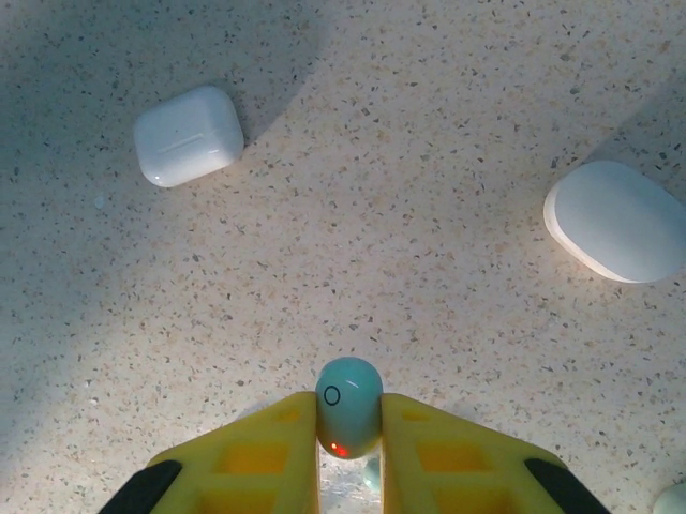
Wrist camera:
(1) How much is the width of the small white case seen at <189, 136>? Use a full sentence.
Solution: From the image, the width of the small white case seen at <189, 136> is estimated at 58 millimeters.
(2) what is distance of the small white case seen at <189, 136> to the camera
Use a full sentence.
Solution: Along the camera's viewing axis, the small white case seen at <189, 136> is 217 millimeters out.
